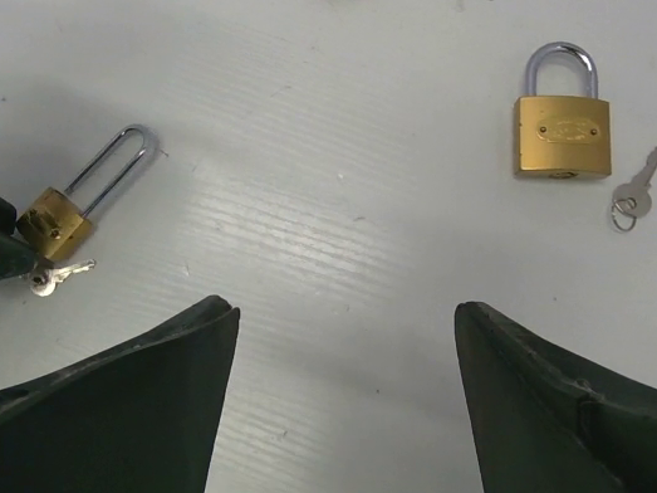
**Question:** need width of the brass padlock at [563, 141]
In centimetres, please. Round it.
**Answer:** My estimate is 5 centimeters.

**Question:** In three-dimensional space, how far apart are the brass padlock at [563, 141] and the shackle at [554, 47]? In centimetres, please. Round it.
**Answer:** roughly 6 centimeters

